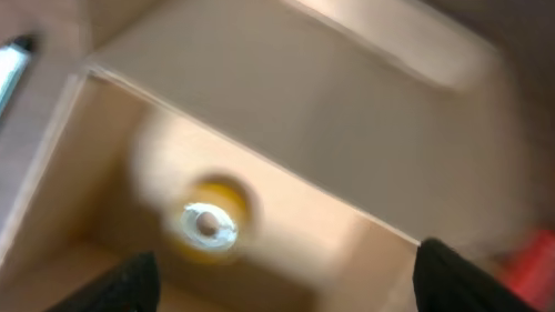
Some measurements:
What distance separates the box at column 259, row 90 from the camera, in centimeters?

19.4 cm

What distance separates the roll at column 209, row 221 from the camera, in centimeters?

27.3 cm

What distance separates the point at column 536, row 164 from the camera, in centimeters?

27.1 cm

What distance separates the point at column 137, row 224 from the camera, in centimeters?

27.7 cm

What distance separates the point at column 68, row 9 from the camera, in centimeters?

25.4 cm

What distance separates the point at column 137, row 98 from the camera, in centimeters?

23.5 cm

